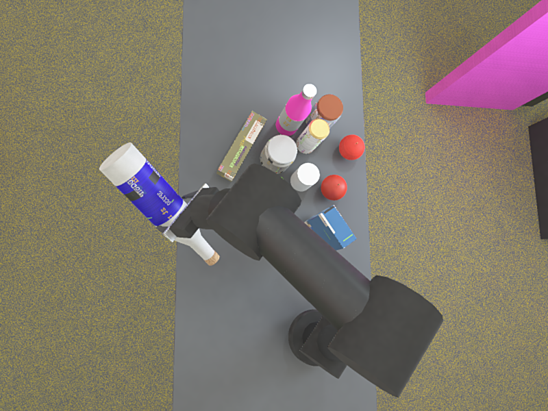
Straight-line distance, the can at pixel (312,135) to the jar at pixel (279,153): 9.3 cm.
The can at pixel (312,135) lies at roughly 113.8 cm from the camera.
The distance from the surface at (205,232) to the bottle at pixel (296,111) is 37.4 cm.
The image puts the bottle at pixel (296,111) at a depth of 111.5 cm.
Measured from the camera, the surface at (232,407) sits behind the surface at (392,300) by 54.8 cm.
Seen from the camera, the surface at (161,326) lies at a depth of 195.4 cm.
